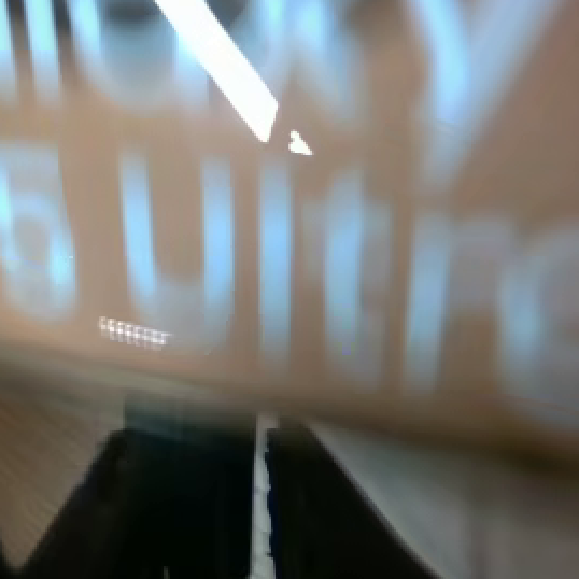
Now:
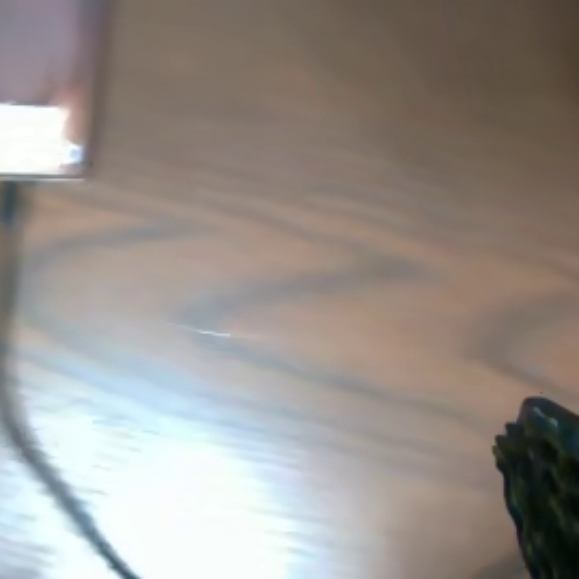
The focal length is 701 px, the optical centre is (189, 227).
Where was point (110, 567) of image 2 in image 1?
out of view
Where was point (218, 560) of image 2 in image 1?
out of view
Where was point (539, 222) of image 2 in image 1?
out of view
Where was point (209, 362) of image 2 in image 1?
out of view
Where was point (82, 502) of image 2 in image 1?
out of view
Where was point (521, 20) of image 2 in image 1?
out of view
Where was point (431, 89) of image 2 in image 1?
out of view
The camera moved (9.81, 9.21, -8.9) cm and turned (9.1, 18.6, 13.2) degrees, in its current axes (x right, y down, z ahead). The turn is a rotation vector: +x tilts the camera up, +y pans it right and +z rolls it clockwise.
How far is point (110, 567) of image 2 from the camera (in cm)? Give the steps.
Match in image 1: out of view, so can't triangulate
Estimated depth ≈ 34.2 cm
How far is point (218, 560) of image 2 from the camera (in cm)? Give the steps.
Match in image 1: out of view, so can't triangulate
Estimated depth ≈ 33.5 cm
